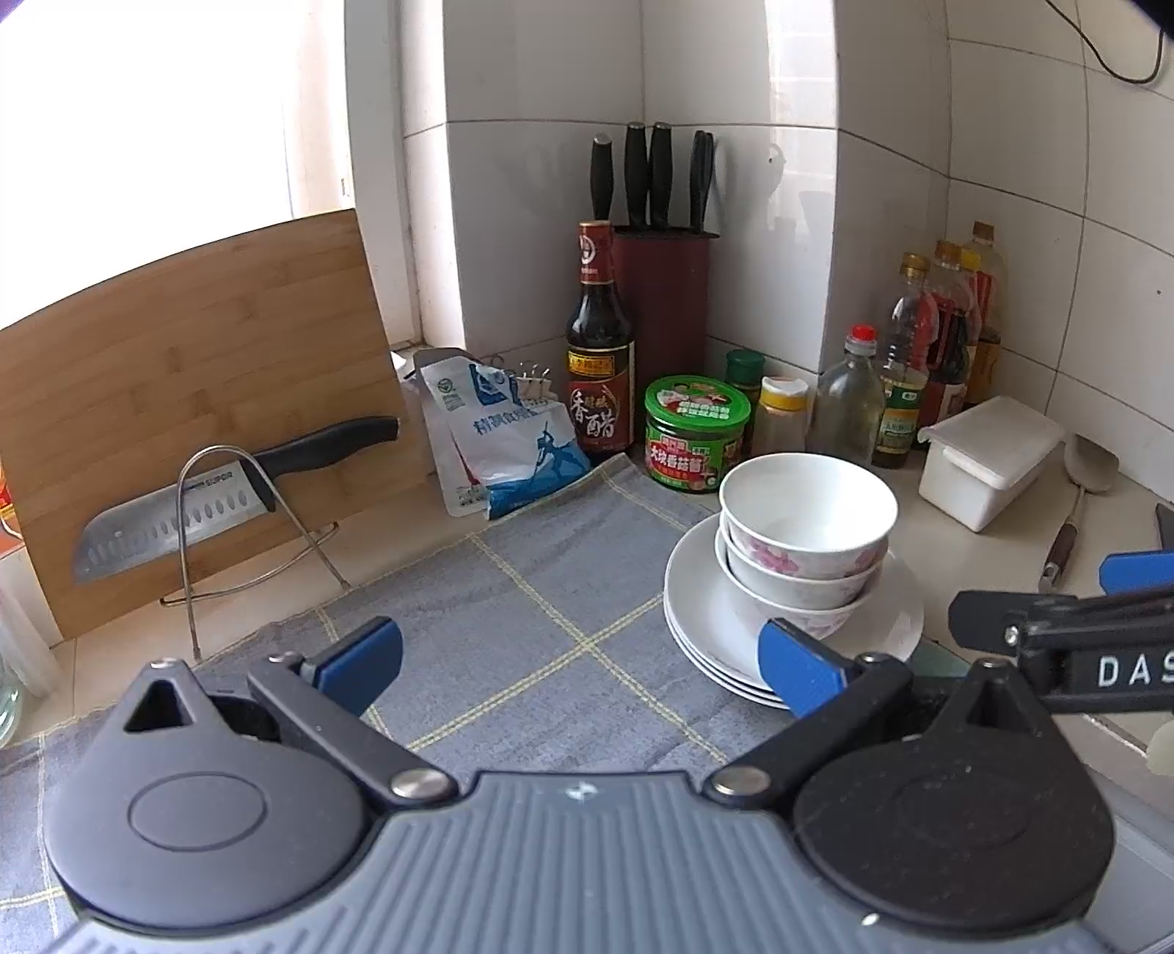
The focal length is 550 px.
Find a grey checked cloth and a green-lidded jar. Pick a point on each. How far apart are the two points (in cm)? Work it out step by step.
Grey checked cloth: pixel (540, 654), depth ~ 36.0 cm
Green-lidded jar: pixel (698, 415), depth ~ 49.3 cm
Offset in the image plane ~ 22.5 cm
Depth offset = 49.3 - 36.0 = 13.3 cm
Distance = sqrt(offset in the image plane**2 + depth offset**2) = sqrt(22.5**2 + 13.3**2) = 26.1 cm
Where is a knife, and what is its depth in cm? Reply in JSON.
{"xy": [136, 531], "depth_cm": 30.8}
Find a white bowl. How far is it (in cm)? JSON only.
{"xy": [800, 514], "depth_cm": 34.2}
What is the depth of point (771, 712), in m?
0.307
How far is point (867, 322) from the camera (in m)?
0.516
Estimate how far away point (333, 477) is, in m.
0.404
